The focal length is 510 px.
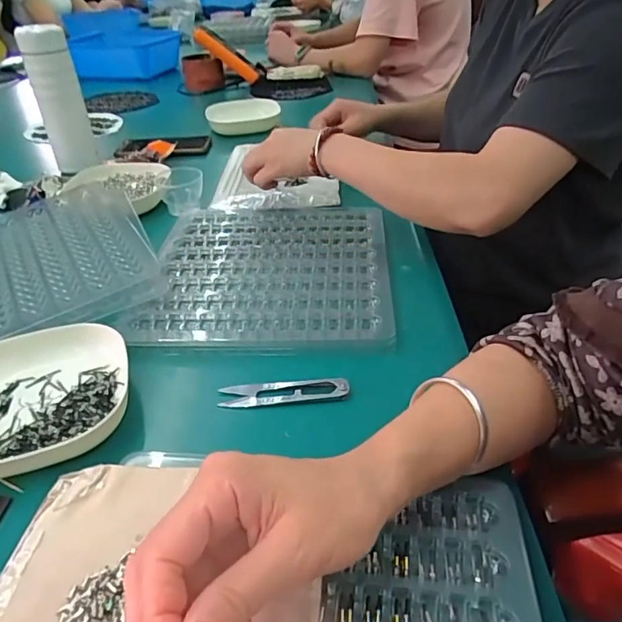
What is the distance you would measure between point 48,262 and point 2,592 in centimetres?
35.8

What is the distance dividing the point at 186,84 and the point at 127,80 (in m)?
0.249

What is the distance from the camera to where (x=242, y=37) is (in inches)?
75.91

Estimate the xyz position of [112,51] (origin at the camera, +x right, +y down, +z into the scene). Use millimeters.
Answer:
(-542, -709, 1398)

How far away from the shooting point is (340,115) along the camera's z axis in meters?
0.794

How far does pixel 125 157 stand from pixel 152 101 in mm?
466

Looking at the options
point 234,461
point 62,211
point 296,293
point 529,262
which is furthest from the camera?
point 529,262

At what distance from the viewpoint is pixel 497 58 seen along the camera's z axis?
66.9 centimetres

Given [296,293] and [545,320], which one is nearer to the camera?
[545,320]

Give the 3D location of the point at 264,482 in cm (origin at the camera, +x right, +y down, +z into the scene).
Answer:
(-2.0, 7.5, 22.4)

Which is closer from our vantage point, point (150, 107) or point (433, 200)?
point (433, 200)

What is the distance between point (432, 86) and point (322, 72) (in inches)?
11.63

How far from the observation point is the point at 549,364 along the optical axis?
35.1 cm

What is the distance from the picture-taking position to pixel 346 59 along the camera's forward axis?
1.301m

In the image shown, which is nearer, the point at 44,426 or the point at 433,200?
the point at 44,426

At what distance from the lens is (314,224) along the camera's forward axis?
25.04 inches

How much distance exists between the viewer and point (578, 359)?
0.338m

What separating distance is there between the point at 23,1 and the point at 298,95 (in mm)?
1744

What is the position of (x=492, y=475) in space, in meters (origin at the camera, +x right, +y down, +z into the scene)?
(0.116, 0.105, 0.327)

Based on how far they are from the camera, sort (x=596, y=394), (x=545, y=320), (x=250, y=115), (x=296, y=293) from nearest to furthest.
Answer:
(x=596, y=394), (x=545, y=320), (x=296, y=293), (x=250, y=115)

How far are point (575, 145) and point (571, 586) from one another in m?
0.470

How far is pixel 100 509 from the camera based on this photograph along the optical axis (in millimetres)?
312

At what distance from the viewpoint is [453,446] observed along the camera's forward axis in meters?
0.293
